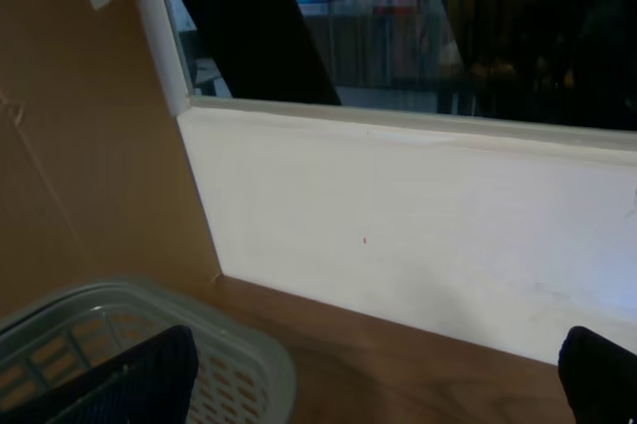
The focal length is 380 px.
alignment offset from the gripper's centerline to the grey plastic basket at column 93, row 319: 11.8in to the left, then 8.2in down
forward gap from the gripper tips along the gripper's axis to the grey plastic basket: 9.5in
